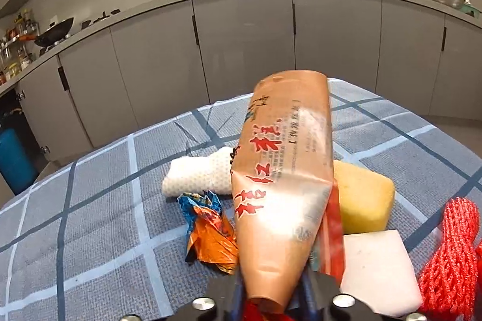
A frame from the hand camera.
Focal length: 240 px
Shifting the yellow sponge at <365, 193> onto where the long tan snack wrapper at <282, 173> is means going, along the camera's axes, 63 millimeters left, 8 millimeters up and 56 millimeters back.
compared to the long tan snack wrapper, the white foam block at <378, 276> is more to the right in this shot.
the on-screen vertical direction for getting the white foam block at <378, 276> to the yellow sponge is up
